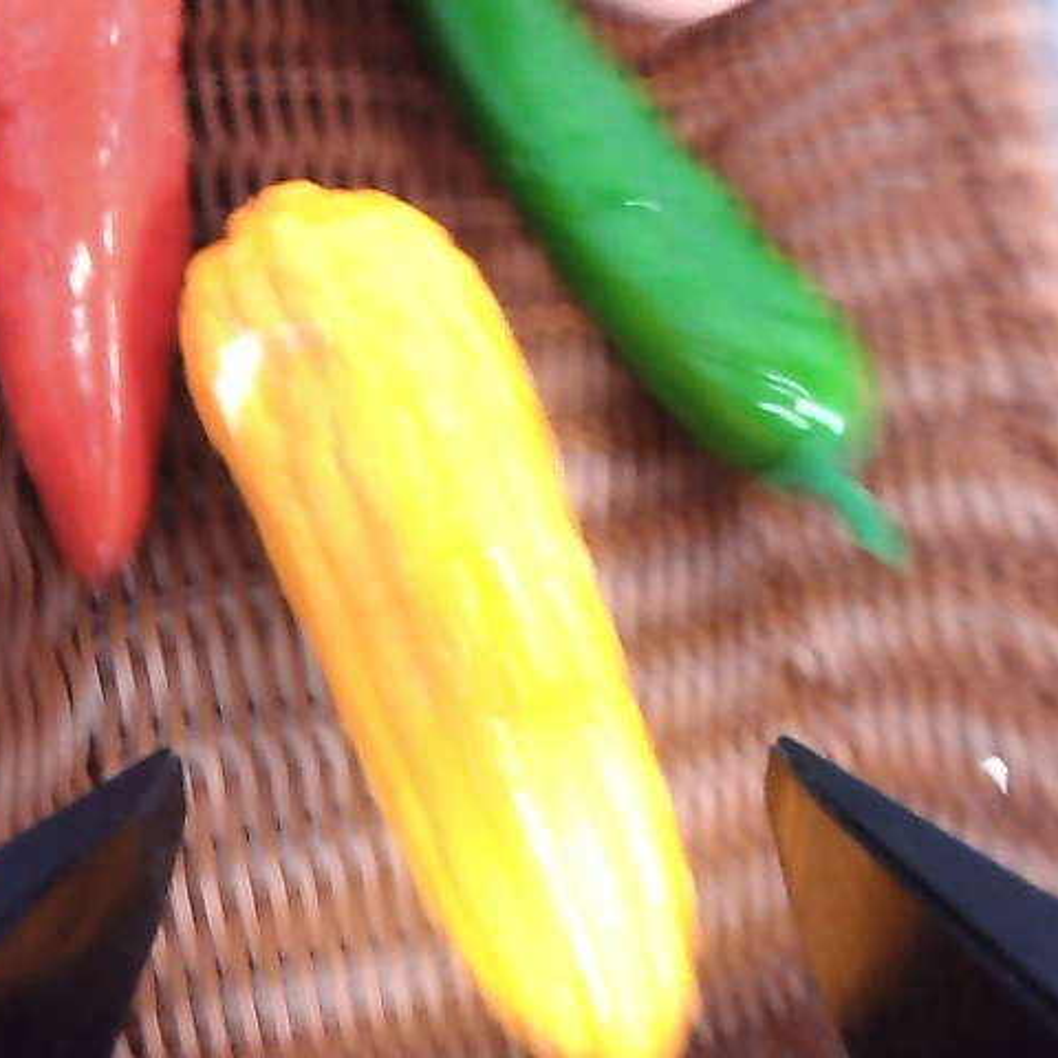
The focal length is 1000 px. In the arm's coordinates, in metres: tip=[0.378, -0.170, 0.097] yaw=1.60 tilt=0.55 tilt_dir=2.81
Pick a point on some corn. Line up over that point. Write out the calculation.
Corn: pixel (444, 664)
Spot straight below the gripper: (462, 761)
Gap right in the picture ~ -0.003 m
Gap up in the picture ~ 0.014 m
Picture right, in the arm's axes = (cos(yaw), sin(yaw)) = (cos(1.60), sin(1.60)) = (-0.029, 1.000)
Picture up, in the arm's axes = (-sin(yaw), cos(yaw)) = (-1.000, -0.029)
Move = gap right * picture right + gap up * picture up = -0.003 * (-0.029, 1.000) + 0.014 * (-1.000, -0.029) = (-0.014, -0.003) m
Goal = tip + move = (0.378, -0.170) + (-0.014, -0.003) = (0.364, -0.173) m
Distance to move = sqrt((-0.014)**2 + (-0.003)**2) = 0.014 m
Lined up to begin with (within 0.02 m)? 0.014 < 0.02, so yes
